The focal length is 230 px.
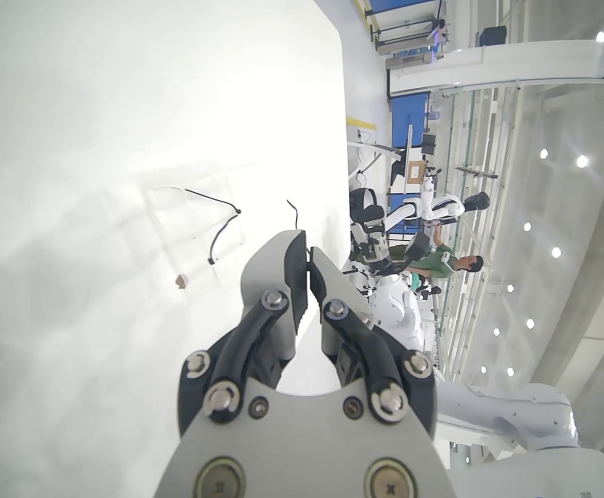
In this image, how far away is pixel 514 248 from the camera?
4.67 meters

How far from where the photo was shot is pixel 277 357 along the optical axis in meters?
0.09

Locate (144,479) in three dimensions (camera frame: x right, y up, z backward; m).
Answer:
(-0.133, -0.189, -0.165)

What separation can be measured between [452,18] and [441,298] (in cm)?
572.3

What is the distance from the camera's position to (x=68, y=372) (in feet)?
0.41

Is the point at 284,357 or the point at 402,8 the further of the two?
the point at 402,8

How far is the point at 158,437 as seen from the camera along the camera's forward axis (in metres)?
0.18

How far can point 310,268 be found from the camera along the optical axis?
4.76 inches

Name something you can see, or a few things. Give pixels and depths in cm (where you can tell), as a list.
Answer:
- thin black zip tie (296,218)
- tray (156,198): 17.0 cm
- small brown scrap (181,281): 19.6 cm

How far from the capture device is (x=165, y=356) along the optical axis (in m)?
0.18

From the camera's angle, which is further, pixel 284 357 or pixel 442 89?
pixel 442 89

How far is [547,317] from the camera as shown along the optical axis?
152.78 inches

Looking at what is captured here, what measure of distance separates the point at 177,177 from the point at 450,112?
6.01 meters

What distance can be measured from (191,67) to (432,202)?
105.65 inches

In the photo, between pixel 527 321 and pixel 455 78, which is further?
pixel 527 321

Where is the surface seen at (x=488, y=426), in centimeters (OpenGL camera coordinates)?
(39.6, -39.0, -45.2)

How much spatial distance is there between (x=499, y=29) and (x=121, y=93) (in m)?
5.72

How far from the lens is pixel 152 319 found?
0.17 m
